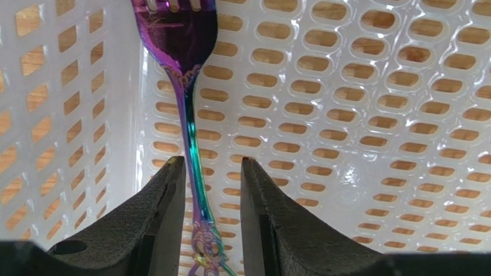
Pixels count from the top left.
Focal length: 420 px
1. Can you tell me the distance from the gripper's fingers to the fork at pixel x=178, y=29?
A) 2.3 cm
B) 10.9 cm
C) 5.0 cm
C
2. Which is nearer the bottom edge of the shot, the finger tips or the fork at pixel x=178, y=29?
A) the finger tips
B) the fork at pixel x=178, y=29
A
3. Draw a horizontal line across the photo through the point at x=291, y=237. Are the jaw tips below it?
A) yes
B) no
B
